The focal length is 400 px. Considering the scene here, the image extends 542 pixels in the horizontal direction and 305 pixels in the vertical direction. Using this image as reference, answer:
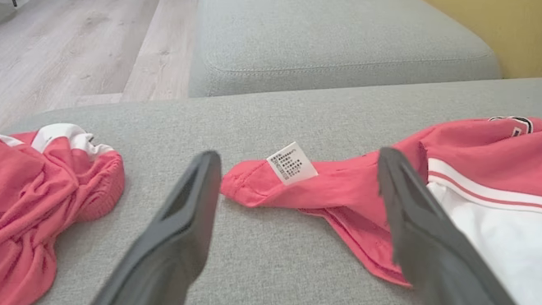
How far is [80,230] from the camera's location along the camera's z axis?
12.21 inches

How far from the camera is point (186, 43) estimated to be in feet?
5.450

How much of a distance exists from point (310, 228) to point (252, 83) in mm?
389

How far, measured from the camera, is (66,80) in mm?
1395

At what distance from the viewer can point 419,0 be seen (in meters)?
0.941

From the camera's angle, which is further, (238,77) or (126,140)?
(238,77)

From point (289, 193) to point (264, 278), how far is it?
0.063m

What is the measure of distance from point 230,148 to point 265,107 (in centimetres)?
9.7

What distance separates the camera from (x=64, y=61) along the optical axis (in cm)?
153.9

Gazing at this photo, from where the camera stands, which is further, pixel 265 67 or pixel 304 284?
pixel 265 67

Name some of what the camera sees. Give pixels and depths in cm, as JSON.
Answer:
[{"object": "garment", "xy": [510, 184], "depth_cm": 29.4}]

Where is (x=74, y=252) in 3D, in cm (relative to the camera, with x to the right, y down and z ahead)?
(-13.7, 7.0, 29.3)

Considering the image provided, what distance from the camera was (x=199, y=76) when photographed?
0.689 meters

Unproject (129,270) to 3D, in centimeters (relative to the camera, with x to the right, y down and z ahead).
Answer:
(-2.5, 2.1, 7.3)

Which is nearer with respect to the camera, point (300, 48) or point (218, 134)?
point (218, 134)

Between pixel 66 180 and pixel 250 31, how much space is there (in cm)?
50.5

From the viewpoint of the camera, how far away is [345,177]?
0.285m

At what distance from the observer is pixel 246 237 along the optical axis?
0.961 ft
